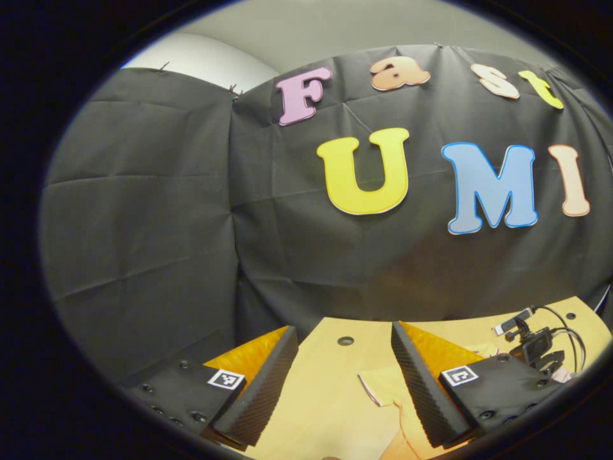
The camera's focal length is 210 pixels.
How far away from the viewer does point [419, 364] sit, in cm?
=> 7.0cm.
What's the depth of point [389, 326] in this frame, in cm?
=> 64.6cm.
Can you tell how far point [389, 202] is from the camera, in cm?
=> 64.5cm.
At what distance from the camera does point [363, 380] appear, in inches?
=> 15.4in.
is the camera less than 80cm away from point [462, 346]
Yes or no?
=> Yes.
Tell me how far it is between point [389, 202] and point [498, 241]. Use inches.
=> 16.8in.
